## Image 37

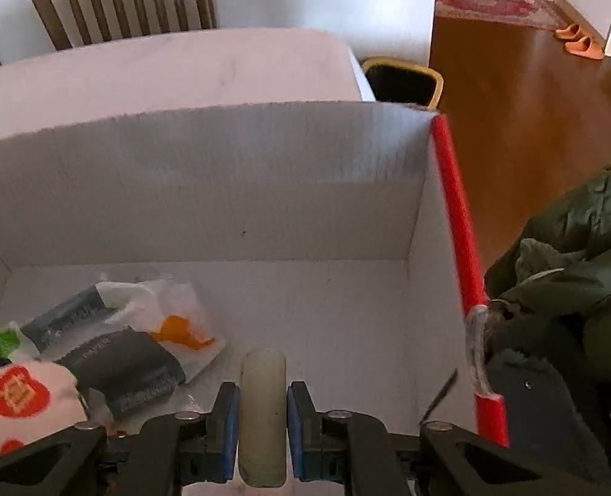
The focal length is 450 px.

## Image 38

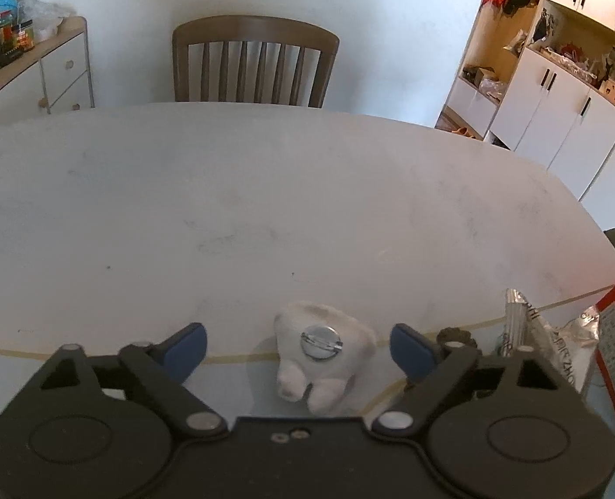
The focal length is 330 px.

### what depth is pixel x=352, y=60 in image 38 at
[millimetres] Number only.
952

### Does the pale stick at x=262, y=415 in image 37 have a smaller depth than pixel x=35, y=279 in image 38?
Yes

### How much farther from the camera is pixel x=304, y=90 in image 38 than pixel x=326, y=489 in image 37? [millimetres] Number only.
710

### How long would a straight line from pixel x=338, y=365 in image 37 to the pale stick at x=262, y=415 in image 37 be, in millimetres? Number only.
110

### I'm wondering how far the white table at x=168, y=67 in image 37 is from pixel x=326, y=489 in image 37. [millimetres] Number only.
397

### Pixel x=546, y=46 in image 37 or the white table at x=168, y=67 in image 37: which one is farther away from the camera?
pixel x=546, y=46 in image 37

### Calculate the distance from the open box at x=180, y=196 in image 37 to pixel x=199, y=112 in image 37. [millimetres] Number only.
54

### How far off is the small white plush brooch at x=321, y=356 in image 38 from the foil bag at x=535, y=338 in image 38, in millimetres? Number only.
123

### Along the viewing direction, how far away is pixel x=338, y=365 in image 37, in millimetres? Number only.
231

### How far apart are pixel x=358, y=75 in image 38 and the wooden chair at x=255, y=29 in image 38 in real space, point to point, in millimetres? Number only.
417

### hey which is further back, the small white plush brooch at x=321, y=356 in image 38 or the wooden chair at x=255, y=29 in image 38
wooden chair

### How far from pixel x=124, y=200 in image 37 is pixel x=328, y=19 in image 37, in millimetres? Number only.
1078

